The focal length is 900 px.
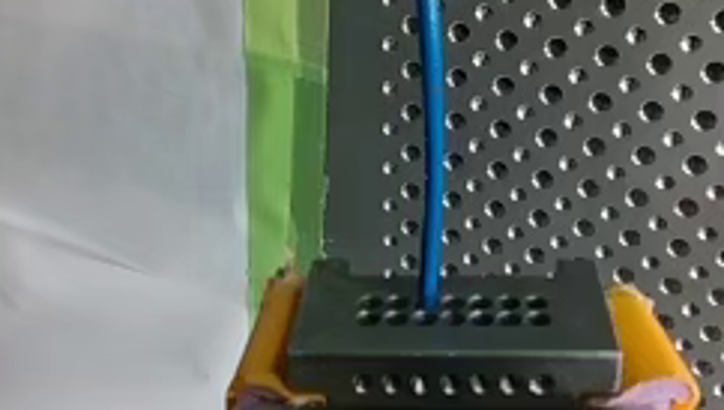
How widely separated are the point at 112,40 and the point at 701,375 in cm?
31.9

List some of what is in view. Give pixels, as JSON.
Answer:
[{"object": "dark grey connector", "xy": [447, 318]}]

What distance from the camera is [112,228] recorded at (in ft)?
1.71

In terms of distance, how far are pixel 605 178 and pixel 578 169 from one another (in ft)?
0.04

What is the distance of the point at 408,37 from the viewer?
0.37m

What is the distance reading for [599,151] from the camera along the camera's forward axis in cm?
36.5

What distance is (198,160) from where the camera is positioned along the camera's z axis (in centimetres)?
45.9

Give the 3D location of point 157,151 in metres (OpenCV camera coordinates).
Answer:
(-0.104, -0.028, 0.471)

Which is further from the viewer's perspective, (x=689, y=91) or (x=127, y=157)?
(x=127, y=157)

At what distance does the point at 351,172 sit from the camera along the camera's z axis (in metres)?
0.42

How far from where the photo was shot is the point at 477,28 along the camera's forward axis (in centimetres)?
35.7

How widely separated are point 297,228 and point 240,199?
33mm

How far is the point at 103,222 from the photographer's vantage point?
523mm

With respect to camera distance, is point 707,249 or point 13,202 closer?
point 707,249

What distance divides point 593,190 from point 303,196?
141 millimetres

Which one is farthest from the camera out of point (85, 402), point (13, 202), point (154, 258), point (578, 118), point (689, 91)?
point (85, 402)

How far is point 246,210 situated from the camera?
46.0cm

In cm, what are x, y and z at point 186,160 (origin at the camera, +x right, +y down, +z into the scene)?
(-8.8, -2.3, 46.4)
